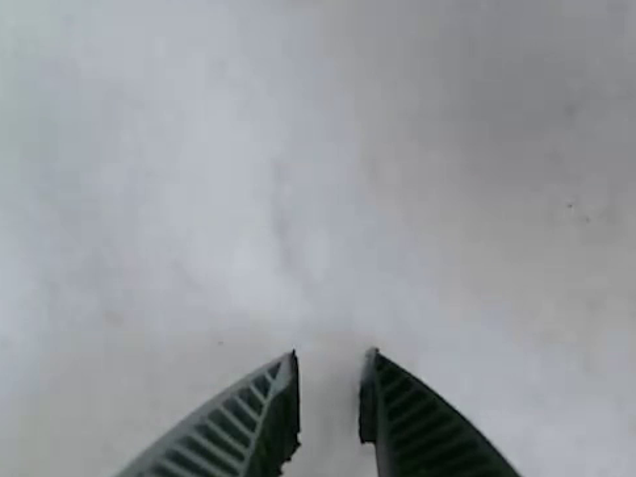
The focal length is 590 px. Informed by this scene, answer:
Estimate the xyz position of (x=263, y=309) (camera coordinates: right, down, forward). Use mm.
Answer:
(-13, 17, 140)

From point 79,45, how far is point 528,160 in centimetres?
11.5

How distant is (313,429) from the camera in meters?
0.135

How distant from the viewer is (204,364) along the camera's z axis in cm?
14.3

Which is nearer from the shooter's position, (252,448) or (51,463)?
(252,448)

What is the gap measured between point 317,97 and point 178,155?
0.123ft

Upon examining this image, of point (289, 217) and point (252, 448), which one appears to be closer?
point (252, 448)

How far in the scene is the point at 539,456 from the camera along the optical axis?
121 mm

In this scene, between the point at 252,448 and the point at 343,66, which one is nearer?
the point at 252,448

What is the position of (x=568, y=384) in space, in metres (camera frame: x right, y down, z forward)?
(0.052, 0.030, 0.121)

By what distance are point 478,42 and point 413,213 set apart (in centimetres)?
3.9

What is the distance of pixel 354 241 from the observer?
13.4 cm

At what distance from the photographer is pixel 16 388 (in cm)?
15.8

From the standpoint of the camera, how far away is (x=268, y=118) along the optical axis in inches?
5.56

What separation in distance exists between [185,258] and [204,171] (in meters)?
0.022

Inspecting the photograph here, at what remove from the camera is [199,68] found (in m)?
0.147

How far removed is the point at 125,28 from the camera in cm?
15.3

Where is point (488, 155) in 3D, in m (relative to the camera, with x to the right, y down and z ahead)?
(0.036, -0.018, 0.127)

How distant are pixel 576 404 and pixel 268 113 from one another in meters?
0.093

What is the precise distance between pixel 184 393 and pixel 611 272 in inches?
3.95

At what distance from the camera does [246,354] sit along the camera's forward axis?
0.140 metres
